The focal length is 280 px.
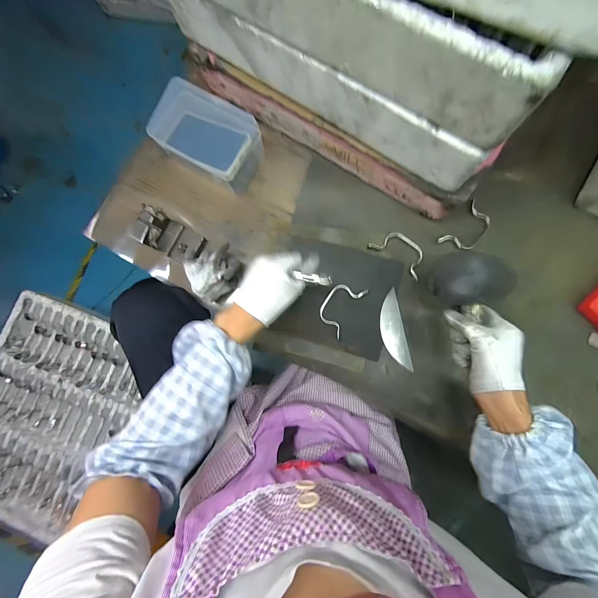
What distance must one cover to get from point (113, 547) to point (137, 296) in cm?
31.9

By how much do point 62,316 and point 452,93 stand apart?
99.0 cm

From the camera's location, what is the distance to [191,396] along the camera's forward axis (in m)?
0.34

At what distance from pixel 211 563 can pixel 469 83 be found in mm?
480

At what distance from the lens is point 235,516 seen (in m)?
0.25

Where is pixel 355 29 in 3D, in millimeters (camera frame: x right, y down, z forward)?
(60, -287, 294)

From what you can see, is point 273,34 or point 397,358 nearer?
point 273,34

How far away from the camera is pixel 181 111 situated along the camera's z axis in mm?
503

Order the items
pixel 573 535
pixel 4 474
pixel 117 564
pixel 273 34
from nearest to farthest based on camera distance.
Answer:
pixel 117 564 < pixel 573 535 < pixel 273 34 < pixel 4 474

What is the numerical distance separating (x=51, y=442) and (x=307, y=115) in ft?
3.26

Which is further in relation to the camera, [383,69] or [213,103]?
[213,103]

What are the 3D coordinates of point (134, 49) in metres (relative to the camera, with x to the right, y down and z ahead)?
(-1.008, -1.532, 1.698)

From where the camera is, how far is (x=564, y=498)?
29.9cm

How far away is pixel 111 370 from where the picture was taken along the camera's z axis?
0.77 meters

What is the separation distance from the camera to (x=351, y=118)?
402 millimetres

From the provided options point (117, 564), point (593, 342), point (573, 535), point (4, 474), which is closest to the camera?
point (117, 564)

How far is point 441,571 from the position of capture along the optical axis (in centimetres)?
20.5

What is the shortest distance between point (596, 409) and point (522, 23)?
0.56 meters

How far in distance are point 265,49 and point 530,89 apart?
33.9 cm

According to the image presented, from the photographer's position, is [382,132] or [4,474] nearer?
[382,132]

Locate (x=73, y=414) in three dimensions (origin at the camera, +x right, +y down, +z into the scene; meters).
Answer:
(-0.618, 0.316, 0.758)

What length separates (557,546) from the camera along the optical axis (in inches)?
11.42

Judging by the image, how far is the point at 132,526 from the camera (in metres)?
0.25
